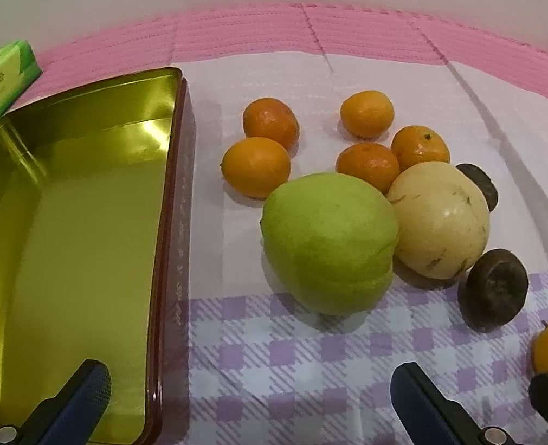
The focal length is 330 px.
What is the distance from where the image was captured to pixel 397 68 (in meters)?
0.299

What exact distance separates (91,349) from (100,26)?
0.435 meters

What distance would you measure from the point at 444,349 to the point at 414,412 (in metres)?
0.083

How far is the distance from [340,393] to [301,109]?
20.4 cm

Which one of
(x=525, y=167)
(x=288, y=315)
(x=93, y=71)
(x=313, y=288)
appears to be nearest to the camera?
(x=313, y=288)

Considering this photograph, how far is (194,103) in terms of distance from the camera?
0.262 metres

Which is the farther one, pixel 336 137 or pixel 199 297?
pixel 336 137

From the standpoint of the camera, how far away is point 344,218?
0.422 feet

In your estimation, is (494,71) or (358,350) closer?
(358,350)

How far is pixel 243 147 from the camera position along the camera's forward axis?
0.192 metres

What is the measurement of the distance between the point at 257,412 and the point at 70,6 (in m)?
0.515

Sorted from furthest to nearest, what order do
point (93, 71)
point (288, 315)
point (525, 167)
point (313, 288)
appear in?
point (93, 71)
point (525, 167)
point (288, 315)
point (313, 288)

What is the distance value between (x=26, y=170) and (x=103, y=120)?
0.083 metres

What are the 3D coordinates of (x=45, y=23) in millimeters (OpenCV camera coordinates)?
(-314, -304, 332)

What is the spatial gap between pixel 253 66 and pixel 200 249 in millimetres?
198

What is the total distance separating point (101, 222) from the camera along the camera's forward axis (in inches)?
7.73

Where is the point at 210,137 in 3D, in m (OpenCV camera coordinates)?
(-0.045, -0.063, 0.237)

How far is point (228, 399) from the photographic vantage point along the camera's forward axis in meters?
0.140

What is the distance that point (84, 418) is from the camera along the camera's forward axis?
74mm

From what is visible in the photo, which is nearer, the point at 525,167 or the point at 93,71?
the point at 525,167

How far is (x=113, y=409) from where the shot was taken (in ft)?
0.439

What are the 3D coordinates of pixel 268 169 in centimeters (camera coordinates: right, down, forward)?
(-0.3, -3.0, 18.8)

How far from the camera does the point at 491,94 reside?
28.3 centimetres
